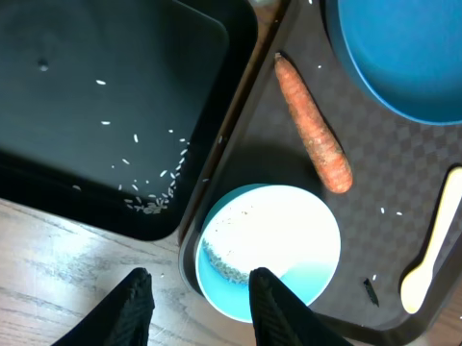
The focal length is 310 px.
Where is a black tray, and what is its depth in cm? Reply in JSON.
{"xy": [403, 153], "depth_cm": 29.8}
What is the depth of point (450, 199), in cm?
31.1
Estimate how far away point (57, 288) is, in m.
0.28
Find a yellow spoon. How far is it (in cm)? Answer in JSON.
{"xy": [417, 282], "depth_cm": 32.8}
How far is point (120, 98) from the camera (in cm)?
24.4
